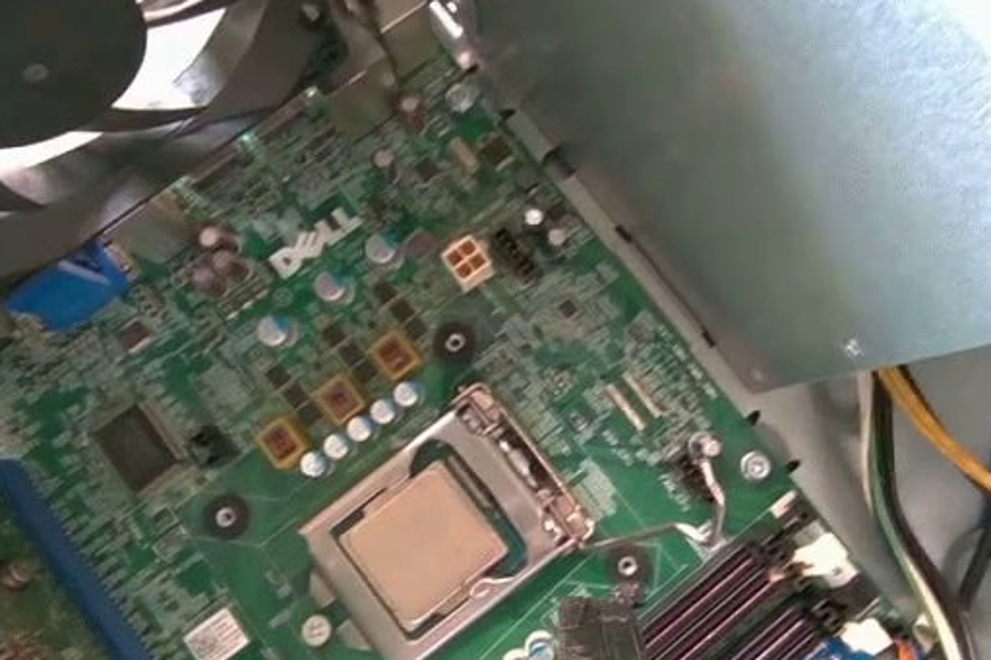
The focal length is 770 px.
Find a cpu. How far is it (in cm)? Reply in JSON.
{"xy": [415, 546], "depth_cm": 19.6}
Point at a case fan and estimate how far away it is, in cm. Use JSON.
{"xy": [31, 47], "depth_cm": 11.3}
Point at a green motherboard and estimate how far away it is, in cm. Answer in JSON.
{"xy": [351, 289], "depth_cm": 21.1}
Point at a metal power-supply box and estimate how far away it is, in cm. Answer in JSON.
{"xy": [806, 107], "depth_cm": 10.9}
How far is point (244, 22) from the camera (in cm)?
15.1
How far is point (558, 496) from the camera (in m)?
0.204
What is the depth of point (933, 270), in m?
0.108
